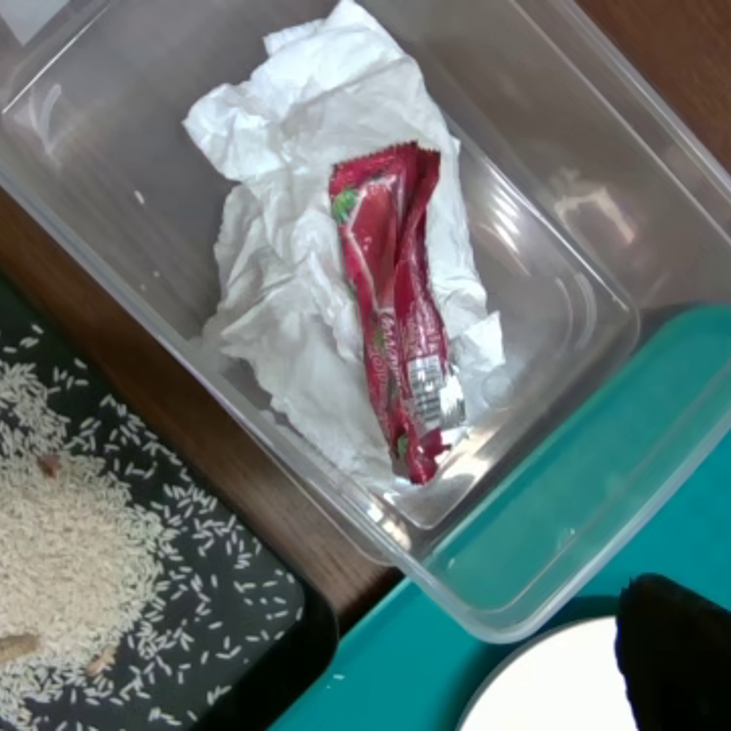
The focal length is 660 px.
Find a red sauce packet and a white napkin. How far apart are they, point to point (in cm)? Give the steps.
Red sauce packet: pixel (382, 183), depth ≈ 27.3 cm
White napkin: pixel (334, 102), depth ≈ 28.9 cm
Gap across the image ≈ 4.5 cm
Depth gap = 28.9 - 27.3 = 1.6 cm
Total distance = √(gap across the image² + depth gap²) = √(4.5² + 1.6²) = 4.8 cm
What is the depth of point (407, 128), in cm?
27.9
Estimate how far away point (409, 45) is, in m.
0.320
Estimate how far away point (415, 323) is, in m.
0.273
